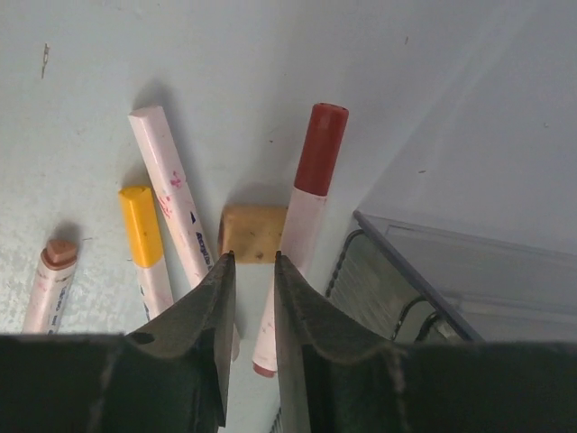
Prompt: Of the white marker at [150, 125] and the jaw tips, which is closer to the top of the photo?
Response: the white marker at [150, 125]

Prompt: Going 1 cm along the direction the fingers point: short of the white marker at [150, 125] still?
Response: yes

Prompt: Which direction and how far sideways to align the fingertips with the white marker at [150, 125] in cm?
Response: left by 3.5 cm

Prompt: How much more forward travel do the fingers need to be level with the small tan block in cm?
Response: 1.3 cm

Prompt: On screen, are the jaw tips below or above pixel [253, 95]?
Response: below

